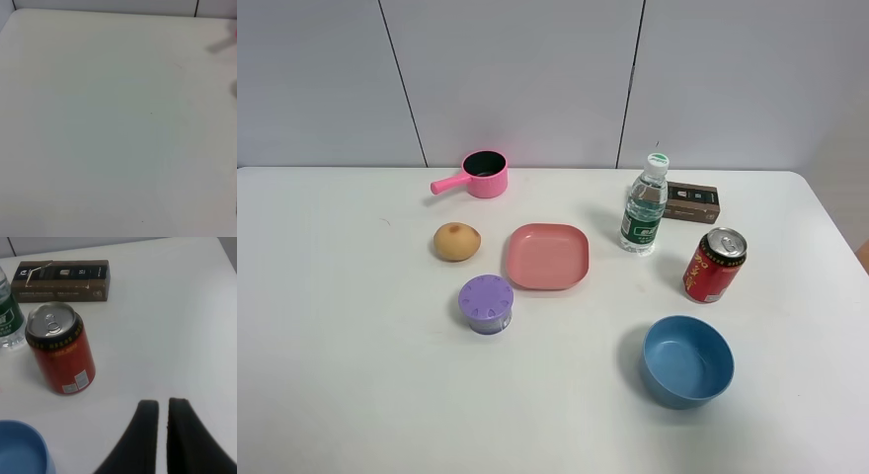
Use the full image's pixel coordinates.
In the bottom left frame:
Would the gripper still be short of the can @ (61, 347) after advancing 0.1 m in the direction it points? yes
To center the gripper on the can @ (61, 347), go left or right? Horizontally, the can @ (61, 347) is offset from the gripper to the left.
